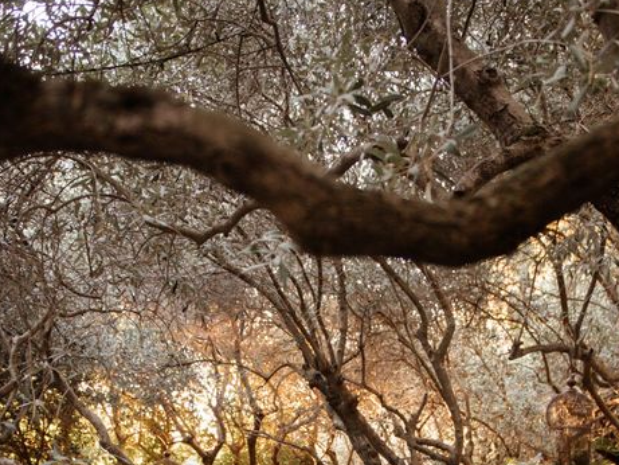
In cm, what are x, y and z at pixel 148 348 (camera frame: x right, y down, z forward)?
(-183, 132, 918)

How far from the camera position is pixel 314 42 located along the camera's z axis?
16.5 feet

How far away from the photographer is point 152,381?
9032 millimetres

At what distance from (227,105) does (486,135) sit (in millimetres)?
1554

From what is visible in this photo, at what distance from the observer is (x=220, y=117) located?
1.20 meters

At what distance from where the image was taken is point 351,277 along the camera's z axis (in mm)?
7410

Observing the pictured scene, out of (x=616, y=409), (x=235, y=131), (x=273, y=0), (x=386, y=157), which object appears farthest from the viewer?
(x=616, y=409)

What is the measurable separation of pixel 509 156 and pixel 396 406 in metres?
9.08

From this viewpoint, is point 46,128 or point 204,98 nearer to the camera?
point 46,128

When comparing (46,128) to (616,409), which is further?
(616,409)

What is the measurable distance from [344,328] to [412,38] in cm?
320

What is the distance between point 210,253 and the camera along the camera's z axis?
4.99 metres

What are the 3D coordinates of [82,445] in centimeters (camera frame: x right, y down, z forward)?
(-308, 290, 1106)

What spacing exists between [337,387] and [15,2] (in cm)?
358

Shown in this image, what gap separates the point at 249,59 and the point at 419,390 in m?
7.40

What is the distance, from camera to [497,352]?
11.7 metres

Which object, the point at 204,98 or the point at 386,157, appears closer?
the point at 386,157

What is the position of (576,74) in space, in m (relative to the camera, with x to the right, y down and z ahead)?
(1.29, -0.76, 3.78)

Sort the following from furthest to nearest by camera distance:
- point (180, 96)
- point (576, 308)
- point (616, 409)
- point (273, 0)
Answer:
1. point (576, 308)
2. point (616, 409)
3. point (273, 0)
4. point (180, 96)

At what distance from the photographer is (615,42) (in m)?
1.76

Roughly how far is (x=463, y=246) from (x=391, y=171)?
0.75 meters

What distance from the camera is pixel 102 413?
10468mm

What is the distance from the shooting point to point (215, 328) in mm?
10223
